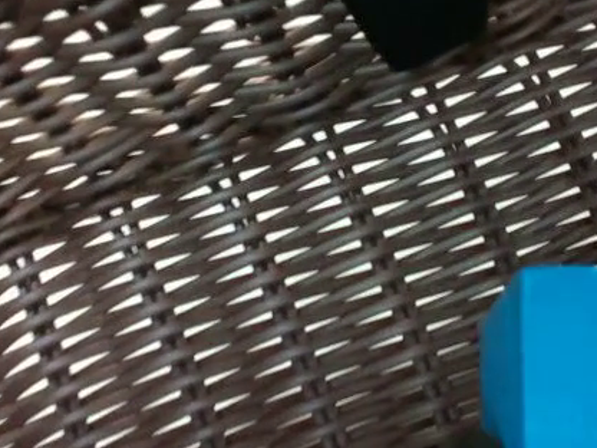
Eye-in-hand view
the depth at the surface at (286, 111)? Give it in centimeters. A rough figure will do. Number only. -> 24
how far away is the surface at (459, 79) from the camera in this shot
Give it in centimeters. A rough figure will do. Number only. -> 25
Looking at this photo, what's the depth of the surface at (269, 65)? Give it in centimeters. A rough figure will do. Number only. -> 23
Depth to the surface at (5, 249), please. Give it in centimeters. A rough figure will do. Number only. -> 24
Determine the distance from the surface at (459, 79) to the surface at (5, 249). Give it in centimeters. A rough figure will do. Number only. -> 13
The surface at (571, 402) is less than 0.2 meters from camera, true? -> yes
